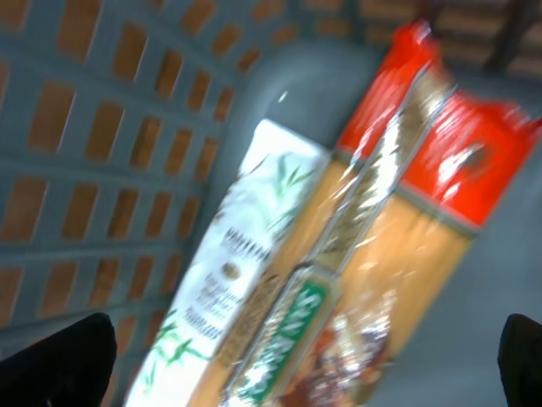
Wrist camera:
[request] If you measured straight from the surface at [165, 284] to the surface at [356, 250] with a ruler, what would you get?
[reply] Straight line: 4.8 in.
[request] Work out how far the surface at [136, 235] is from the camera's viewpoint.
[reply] Maybe 7.8 in.
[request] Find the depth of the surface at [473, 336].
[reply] Maybe 7.1 in.
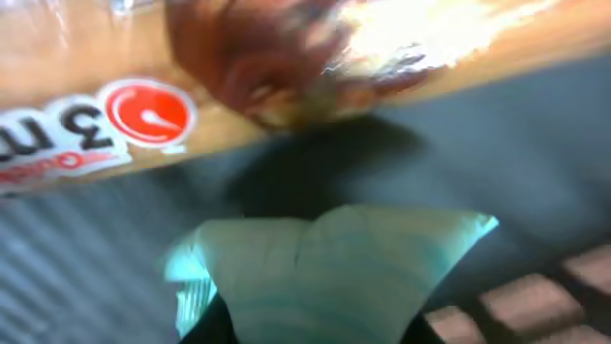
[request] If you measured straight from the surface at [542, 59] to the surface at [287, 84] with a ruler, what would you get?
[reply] Straight line: 2.7 in.
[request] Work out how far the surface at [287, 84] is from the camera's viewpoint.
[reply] Maybe 2.9 in.
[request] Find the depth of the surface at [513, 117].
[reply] Maybe 4.4 in.
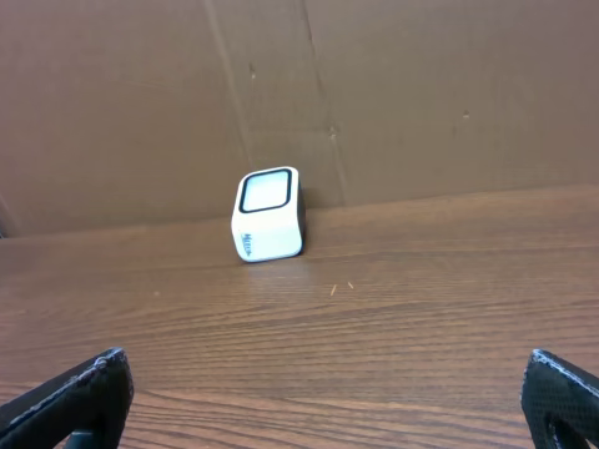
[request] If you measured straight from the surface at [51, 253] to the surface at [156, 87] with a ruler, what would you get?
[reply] Straight line: 14.8 in.
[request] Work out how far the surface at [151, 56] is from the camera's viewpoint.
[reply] Maybe 25.5 in.
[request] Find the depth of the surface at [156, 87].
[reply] Maybe 26.4 in.
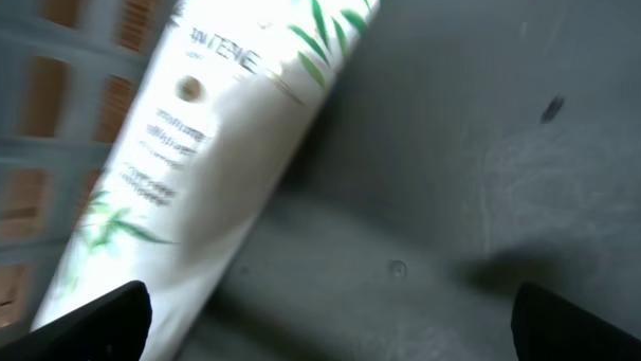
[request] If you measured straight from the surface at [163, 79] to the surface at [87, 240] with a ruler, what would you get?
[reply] Straight line: 2.7 in.
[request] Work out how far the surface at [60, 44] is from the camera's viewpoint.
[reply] Maybe 4.5 in.
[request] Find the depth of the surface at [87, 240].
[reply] Maybe 5.2 in.
